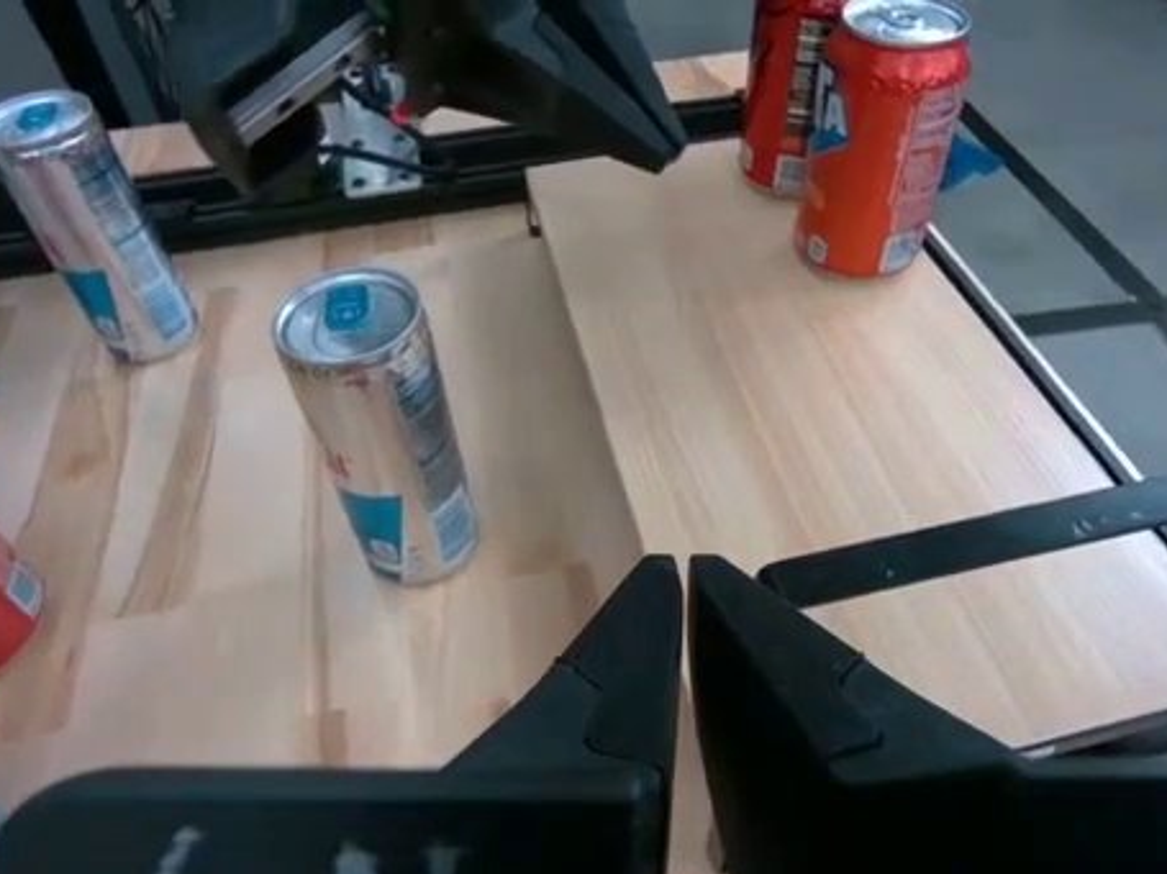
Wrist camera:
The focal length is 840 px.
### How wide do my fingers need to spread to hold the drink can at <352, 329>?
4.6 centimeters.

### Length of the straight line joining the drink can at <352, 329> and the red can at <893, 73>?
24.8 centimeters.

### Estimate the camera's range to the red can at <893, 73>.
35.0 centimeters.

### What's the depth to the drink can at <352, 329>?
28.2 centimeters.

